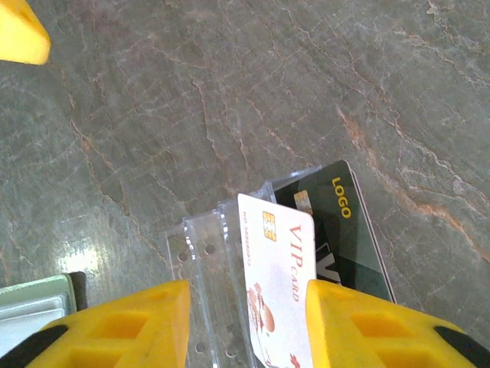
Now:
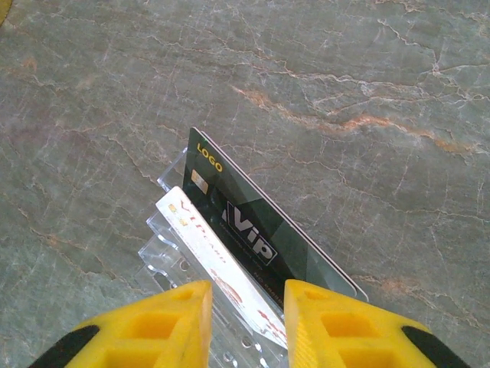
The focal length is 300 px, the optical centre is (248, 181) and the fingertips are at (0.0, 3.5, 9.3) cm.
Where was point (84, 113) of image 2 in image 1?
[181, 43]
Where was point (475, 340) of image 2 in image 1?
out of view
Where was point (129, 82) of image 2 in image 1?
[241, 40]
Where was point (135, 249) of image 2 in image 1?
[163, 201]
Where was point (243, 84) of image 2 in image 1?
[349, 111]
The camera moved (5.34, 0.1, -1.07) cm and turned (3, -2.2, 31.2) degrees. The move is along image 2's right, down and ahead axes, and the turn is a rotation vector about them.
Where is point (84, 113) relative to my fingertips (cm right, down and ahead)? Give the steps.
Same point in image 1: (181, 43)
Lens distortion: small
Without the rotation = (181, 43) rotated by (-3, 2.2, -31.2) degrees = (138, 112)
Disparity in x = 138 - 84 = 54 px
Pixels from centre = 138 - 248 = -110 px
Depth = (focal length * move right - pixels from centre * move ahead) / disparity = (300 * 5.34 - (-110) * (-1.07)) / 54 = (1602 - 117.7) / 54 = 1484.3 / 54 = 27.5 cm
Right of the camera = (x - centre x) * depth / focal length = (84 - 248) * 27.5 / 300 = -15.0 cm
Down from the camera = (y - centre y) * depth / focal length = (113 - 181) * 27.5 / 300 = -6.2 cm
From the fingertips = (right, down, depth) - fingertips = (-15.0, -6.2, 27.5) - (0.0, 3.5, 9.3) = (-15.0, -9.7, 18.2) cm
Is that point where the fingertips would close? no
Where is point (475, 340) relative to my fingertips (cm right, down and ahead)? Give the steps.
Same point in image 1: out of view, so can't triangulate
Depth ~ 17.7 cm
Right of the camera = (x - centre x) * depth / focal length = (475 - 248) * 17.7 / 300 = 13.4 cm
Down from the camera = (y - centre y) * depth / focal length = (340 - 181) * 17.7 / 300 = 9.4 cm
From the fingertips = (right, down, depth) - fingertips = (13.4, 9.4, 17.7) - (0.0, 3.5, 9.3) = (13.4, 5.9, 8.4) cm
Is that point where the fingertips would close? no
